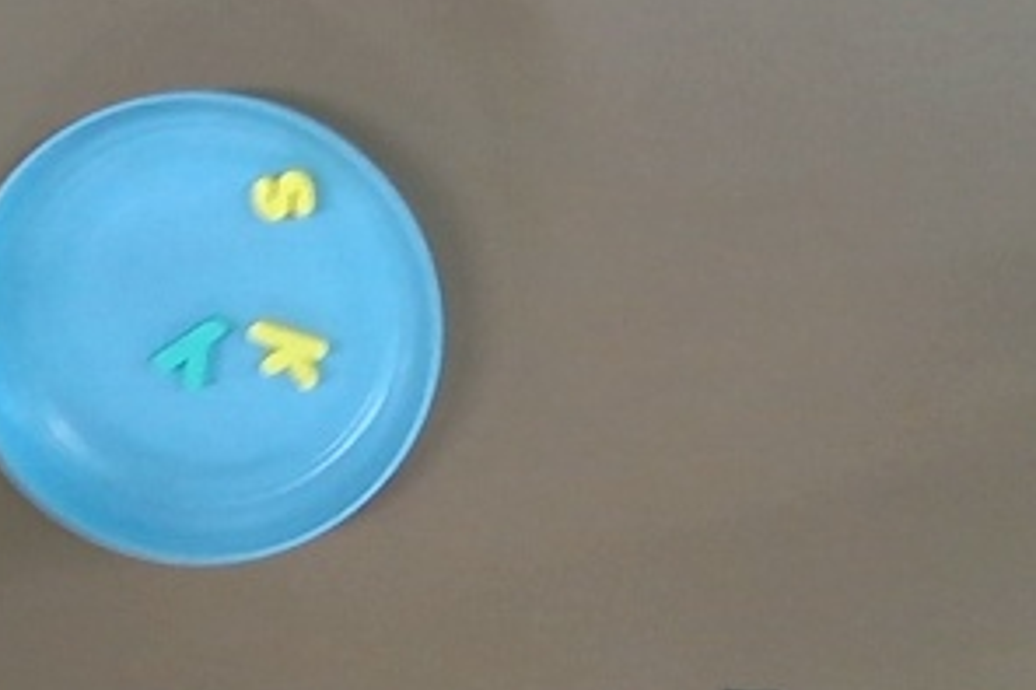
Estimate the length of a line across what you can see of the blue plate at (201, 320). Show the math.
Real size ≈ 19.7 cm
Edge pixels: (199, 96), (199, 562)
Size in pixels = 562 - 96 = 466 px
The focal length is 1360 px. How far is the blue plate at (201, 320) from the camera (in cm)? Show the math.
Distance from the camera = focal length * real size / size in pixels = 1360 * 19.7 / 466 = 57.5 cm
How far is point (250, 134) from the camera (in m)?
0.558
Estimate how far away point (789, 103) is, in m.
0.570
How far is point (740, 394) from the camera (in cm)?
58.9
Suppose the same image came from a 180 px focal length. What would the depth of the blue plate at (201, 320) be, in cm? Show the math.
Distance from the camera = focal length * real size / size in pixels = 180 * 19.7 / 466 = 7.6 cm
